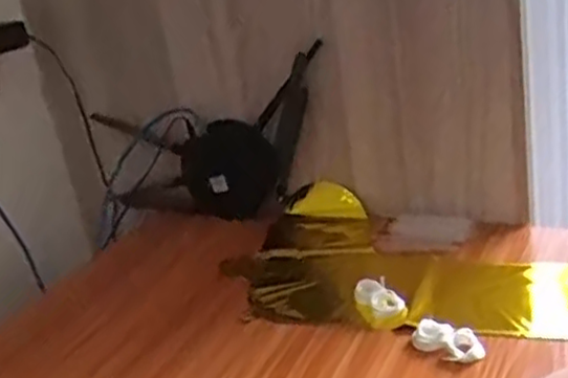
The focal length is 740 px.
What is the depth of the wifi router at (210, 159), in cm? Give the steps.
Edges: (92, 118), (322, 41)
Actual size ≈ 27.9 cm
Size in the image = √((322 - 92)² + (118 - 41)²) = 243 px
Distance from the camera = focal length × actual size / size in the image = 740 × 27.9 / 243 = 85.0 cm
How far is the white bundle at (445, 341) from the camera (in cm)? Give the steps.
Edges: (412, 333), (485, 351)
Actual size ≈ 6.1 cm
Size in the image = √((485 - 412)² + (351 - 333)²) = 75 px
Distance from the camera = focal length × actual size / size in the image = 740 × 6.1 / 75 = 60.2 cm
